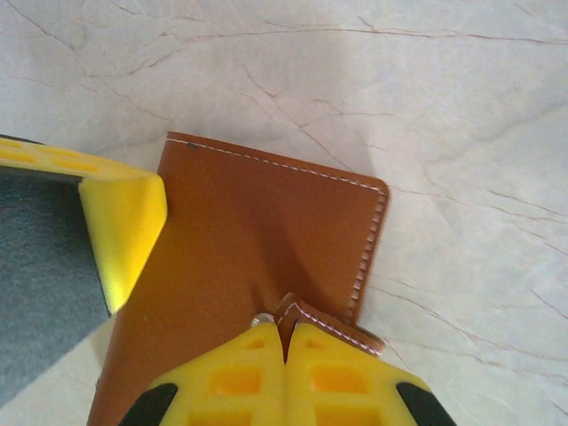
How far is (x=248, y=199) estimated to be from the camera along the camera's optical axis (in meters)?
0.11

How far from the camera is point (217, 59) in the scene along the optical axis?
125 millimetres

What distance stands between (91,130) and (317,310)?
10.8 centimetres

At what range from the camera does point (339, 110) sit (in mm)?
117

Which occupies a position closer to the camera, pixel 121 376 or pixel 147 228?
pixel 147 228

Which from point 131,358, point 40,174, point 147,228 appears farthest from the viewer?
point 131,358

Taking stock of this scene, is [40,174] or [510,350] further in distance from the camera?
[510,350]

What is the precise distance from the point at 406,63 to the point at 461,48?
0.02 meters

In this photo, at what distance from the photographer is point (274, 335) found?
0.08 meters

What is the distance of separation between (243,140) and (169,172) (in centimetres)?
2.7

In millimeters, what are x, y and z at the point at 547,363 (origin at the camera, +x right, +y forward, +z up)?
(80, 103, -45)

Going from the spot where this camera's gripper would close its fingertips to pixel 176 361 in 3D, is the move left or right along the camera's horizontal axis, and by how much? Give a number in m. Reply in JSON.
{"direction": "left", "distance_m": 0.036}

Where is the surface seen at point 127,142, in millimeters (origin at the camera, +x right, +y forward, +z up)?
(-57, 131, 27)

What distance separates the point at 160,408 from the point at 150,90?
11.1 centimetres

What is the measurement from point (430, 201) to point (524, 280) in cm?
3.6

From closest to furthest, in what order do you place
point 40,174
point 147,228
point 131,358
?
1. point 40,174
2. point 147,228
3. point 131,358

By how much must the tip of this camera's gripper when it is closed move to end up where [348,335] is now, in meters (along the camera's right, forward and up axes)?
(0.019, 0.011, -0.001)

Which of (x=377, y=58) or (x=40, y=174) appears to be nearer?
(x=40, y=174)

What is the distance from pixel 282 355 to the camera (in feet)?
0.24

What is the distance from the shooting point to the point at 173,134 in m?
0.12

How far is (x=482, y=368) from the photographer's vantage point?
0.11 m

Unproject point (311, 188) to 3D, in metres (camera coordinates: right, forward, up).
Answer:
(0.010, 0.108, 0.008)

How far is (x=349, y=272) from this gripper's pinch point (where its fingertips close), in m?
0.03

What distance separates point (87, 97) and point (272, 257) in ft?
0.32

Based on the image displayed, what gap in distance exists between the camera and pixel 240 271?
0.362 feet

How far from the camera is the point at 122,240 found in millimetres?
84

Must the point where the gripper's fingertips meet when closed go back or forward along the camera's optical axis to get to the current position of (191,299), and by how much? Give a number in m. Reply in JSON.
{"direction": "forward", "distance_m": 0.021}
